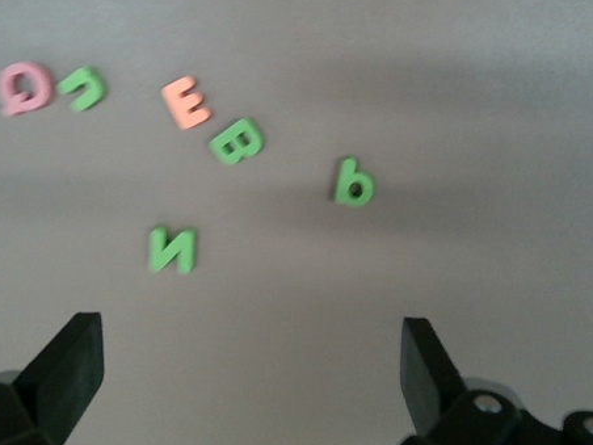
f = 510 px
For the green letter at (238, 142), is its width over 4.9 centimetres? Answer yes or no.
Answer:
no
How far off is the green letter at (238, 142) from whoever took this picture in cm? Tell me briefly.
Answer:
Close to 34.7 centimetres.
What length does the green letter at (238, 142) have in cm? Answer in a sentence.
Answer:
I'd put the green letter at (238, 142) at 3.3 centimetres.
